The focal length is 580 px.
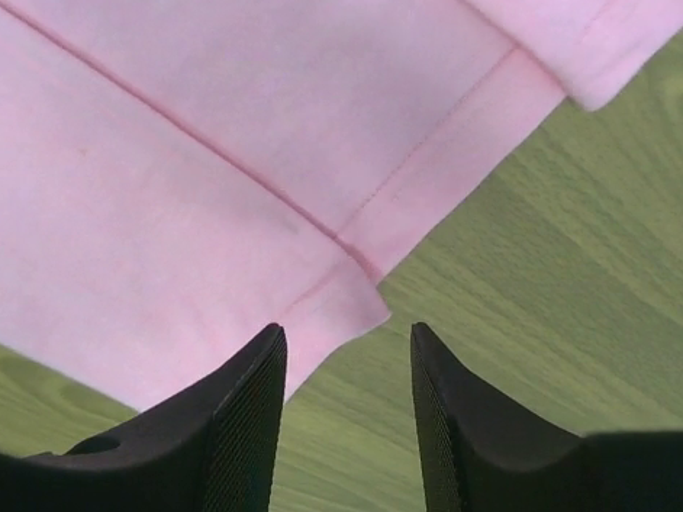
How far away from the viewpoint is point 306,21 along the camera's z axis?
158 mm

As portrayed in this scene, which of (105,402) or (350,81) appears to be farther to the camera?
(105,402)

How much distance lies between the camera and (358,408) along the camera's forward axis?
0.772ft

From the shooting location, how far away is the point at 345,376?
22.5 cm

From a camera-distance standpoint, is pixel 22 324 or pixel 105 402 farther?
pixel 105 402

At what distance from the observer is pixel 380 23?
15.9cm

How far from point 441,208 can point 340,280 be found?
43 mm

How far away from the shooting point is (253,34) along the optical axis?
158 millimetres

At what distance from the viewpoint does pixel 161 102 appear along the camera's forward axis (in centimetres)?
16.5

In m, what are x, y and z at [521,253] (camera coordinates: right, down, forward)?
(0.065, -0.001, 0.204)

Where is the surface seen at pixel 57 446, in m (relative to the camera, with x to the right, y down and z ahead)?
(-0.112, 0.075, 0.229)

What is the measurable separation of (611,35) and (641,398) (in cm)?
16.7

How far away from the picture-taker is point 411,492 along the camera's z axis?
26.8cm

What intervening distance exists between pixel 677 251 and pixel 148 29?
196 mm

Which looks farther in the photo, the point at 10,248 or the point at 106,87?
the point at 10,248

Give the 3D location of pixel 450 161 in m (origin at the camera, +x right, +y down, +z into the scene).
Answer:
(0.035, -0.030, 0.182)

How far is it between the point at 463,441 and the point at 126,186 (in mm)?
138

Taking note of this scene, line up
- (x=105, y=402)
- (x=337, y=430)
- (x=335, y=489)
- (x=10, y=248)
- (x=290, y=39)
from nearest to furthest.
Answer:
(x=290, y=39), (x=10, y=248), (x=105, y=402), (x=337, y=430), (x=335, y=489)

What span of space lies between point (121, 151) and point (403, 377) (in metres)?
0.133

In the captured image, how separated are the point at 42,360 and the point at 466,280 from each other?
15.4 centimetres

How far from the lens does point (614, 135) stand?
0.184 m

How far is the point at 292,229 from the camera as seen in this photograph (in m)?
0.190

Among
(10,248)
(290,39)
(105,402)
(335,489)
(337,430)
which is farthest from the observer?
(335,489)
